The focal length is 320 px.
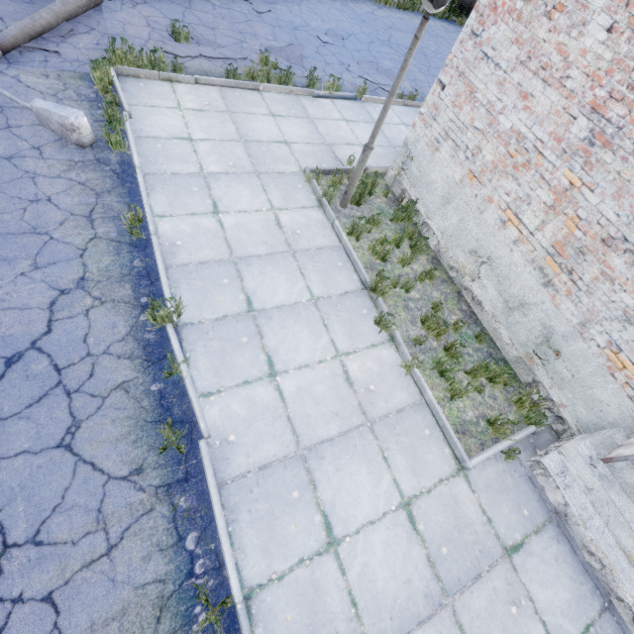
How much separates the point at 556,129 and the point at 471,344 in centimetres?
327

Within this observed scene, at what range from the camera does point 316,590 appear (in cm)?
319

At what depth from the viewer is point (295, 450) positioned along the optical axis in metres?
3.81

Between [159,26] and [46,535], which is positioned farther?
[159,26]

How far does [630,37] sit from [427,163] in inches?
119

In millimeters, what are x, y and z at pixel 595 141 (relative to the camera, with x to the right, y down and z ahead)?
(3440, -2169, 3910)

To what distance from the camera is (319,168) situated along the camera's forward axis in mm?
6578

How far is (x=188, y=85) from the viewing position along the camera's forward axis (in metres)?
7.02

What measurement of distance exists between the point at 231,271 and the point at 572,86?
5.12m

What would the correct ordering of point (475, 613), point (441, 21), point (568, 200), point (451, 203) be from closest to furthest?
point (475, 613) → point (568, 200) → point (451, 203) → point (441, 21)

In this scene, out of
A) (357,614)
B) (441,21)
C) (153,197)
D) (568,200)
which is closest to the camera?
(357,614)

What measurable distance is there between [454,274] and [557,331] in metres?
1.99

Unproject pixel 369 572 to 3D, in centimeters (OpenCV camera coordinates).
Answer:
(57, 273, 339)

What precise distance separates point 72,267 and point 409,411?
195 inches

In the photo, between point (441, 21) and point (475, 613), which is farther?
point (441, 21)

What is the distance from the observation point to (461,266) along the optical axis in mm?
5988

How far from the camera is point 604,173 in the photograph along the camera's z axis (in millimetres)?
3896

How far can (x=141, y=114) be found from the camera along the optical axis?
6.09m

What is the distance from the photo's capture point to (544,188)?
14.8 feet

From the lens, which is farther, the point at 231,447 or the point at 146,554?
the point at 231,447

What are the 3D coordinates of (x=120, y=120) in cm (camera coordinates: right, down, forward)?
(-348, -348, 562)

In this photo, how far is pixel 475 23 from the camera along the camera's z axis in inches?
193

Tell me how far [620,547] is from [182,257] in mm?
7023
